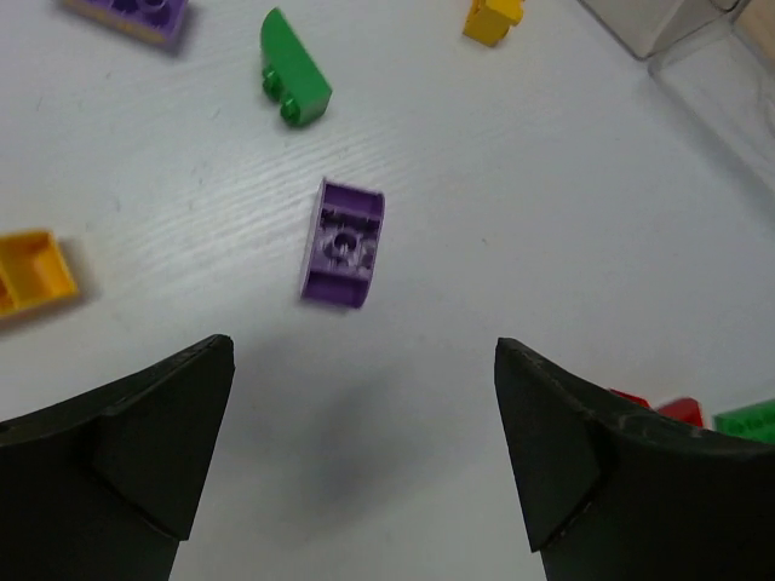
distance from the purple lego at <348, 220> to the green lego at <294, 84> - 2.9 in.
